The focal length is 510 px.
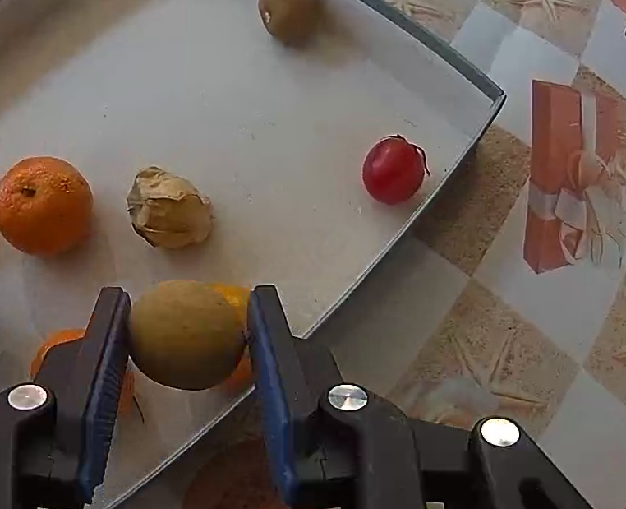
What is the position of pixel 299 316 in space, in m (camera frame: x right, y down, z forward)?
(-0.004, 0.023, 0.183)

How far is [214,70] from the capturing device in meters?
0.209

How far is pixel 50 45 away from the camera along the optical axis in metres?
0.209

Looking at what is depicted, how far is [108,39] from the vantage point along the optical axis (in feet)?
0.692

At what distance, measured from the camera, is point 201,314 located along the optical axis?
0.105m

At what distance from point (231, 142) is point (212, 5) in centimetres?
7.7

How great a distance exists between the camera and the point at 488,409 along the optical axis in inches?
7.04

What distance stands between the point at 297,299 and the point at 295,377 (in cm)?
9.7

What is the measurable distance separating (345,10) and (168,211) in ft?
0.382

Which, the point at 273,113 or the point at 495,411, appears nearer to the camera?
the point at 495,411

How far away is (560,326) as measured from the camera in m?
0.188

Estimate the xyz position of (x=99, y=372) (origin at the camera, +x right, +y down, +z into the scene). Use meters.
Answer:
(-0.036, 0.022, 0.081)

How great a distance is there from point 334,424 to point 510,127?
176mm

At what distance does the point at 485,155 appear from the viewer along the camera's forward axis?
0.677 feet

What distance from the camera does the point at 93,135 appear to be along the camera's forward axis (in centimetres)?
19.6

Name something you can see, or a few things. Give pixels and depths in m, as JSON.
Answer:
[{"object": "tan round fruit", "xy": [188, 333], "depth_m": 0.103}]

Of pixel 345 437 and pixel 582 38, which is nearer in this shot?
pixel 345 437
